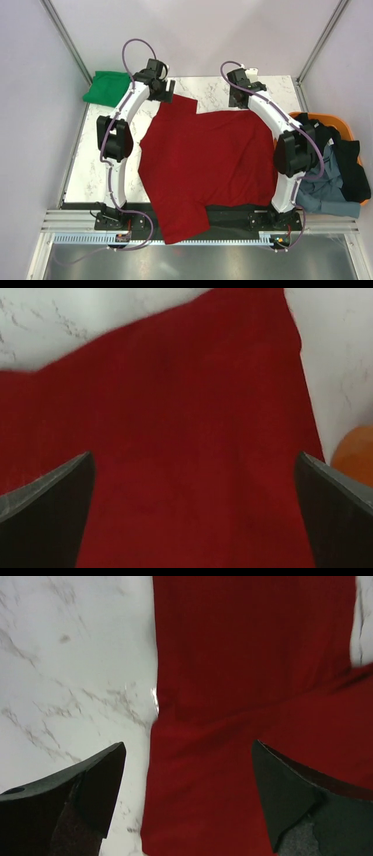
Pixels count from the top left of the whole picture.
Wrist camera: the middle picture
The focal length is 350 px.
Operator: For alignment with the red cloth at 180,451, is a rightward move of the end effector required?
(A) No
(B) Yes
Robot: A
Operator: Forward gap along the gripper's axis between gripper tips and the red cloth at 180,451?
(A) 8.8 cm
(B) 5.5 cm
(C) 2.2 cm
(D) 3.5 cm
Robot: A
